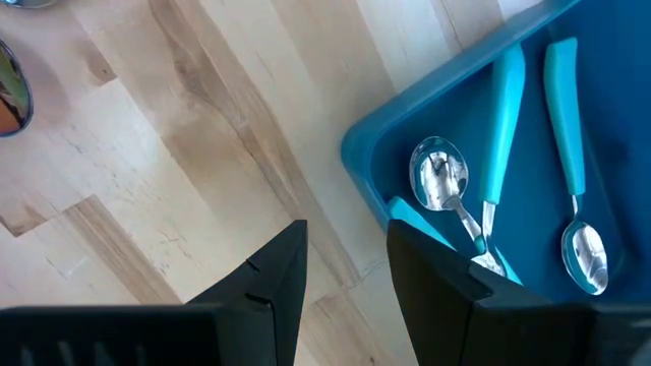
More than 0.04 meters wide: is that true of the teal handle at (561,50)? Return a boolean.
false
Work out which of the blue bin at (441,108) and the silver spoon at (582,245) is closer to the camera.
the blue bin
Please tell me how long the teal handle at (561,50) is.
0.10 meters
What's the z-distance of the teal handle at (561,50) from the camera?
0.21 meters
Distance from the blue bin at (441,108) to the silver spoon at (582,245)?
0.16 meters
